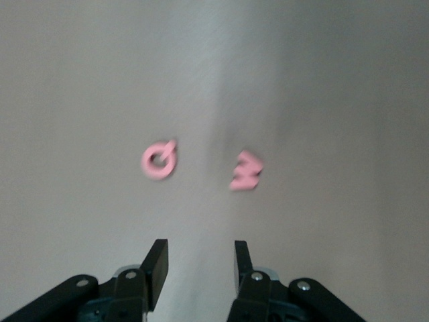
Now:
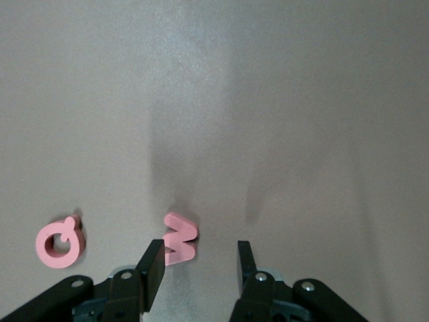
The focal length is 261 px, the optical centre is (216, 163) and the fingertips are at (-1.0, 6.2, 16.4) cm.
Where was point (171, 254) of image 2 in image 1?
[241, 181]
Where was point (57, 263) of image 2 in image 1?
[155, 175]
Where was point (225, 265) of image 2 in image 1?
[277, 198]
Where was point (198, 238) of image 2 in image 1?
[261, 173]
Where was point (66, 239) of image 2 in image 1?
[165, 157]
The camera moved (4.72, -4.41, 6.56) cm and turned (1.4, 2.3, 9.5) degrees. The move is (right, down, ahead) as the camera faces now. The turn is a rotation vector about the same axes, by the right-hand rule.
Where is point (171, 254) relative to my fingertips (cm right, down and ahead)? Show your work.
Same point in image 1: (241, 181)
Lens distortion: small
Corrected for the turn = (241, 181) rotated by (-1.4, -2.3, -9.5) degrees = (234, 184)
Shift in y = 184 - 254 = -70 px
Pixels from centre = 184 - 163 = 21 px
Depth = (focal length * move down - pixels from centre * move ahead) / shift = (261 * (-4.41) - 21 * 6.56) / (-70) = (-1151.01 - 137.76) / (-70) = -1288.77 / (-70) = 18.4 cm
Right of the camera = (x - centre x) * depth / focal length = (171 - 216) * 18.4 / 261 = -3.2 cm
Down from the camera = (y - centre y) * depth / focal length = (254 - 163) * 18.4 / 261 = 6.4 cm
From the fingertips = (right, down, depth) - fingertips = (-3.2, 6.4, 18.4) - (-1.0, 6.2, 16.4) = (-2.2, 0.2, 2.0) cm
Would the fingertips close on that exact spot? no
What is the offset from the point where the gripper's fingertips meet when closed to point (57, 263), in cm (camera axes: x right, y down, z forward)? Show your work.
Same point in image 1: (155, 175)
Lens distortion: small
Corrected for the turn = (155, 175) rotated by (-1.4, -2.3, -9.5) degrees = (147, 192)
Shift in x = 147 - 57 = 90 px
Pixels from centre = 147 - 216 = -69 px
Depth = (focal length * move right - pixels from centre * move ahead) / shift = (261 * 4.72 - (-69) * 6.56) / 90 = (1231.92 - (-452.64)) / 90 = 1684.56 / 90 = 18.7 cm
Right of the camera: about -11.6 cm
Down from the camera: about 7.3 cm
From the fingertips = (right, down, depth) - fingertips = (-11.6, 7.3, 18.7) - (-1.0, 6.2, 16.4) = (-10.6, 1.1, 2.3) cm
Would the fingertips close on that exact spot? no
